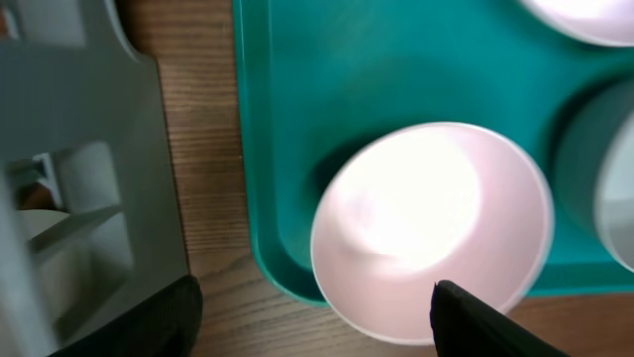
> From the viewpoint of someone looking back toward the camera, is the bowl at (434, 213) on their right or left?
Left.
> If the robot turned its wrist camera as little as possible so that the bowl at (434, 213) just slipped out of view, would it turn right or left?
Left.
